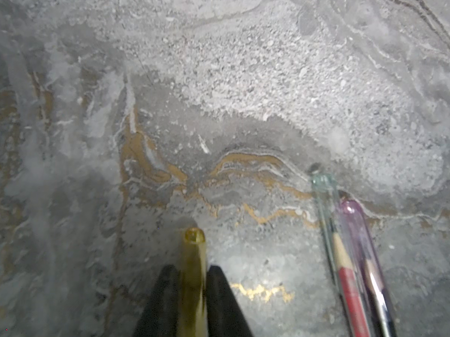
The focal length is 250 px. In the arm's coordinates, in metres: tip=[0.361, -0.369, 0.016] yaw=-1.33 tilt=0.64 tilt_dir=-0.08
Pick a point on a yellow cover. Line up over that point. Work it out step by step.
Yellow cover: pixel (193, 245)
Going straight down, the gripper lands at: (194, 283)
Error right in the image ~ -0.001 m
Error up in the image ~ 0.014 m
Image right, in the arm's axes = (cos(yaw), sin(yaw)) = (cos(-1.33), sin(-1.33)) = (0.238, -0.971)
Image up, in the arm's axes = (-sin(yaw), cos(yaw)) = (0.971, 0.238)
Move = error right * image right + error up * image up = -0.001 * (0.238, -0.971) + 0.014 * (0.971, 0.238) = (0.013, 0.004) m
Goal = tip + move = (0.361, -0.369) + (0.013, 0.004) = (0.374, -0.365) m
Distance to move = sqrt(0.013**2 + 0.004**2) = 0.014 m
Already lined up (within 0.02 m)? 0.014 < 0.02, so yes
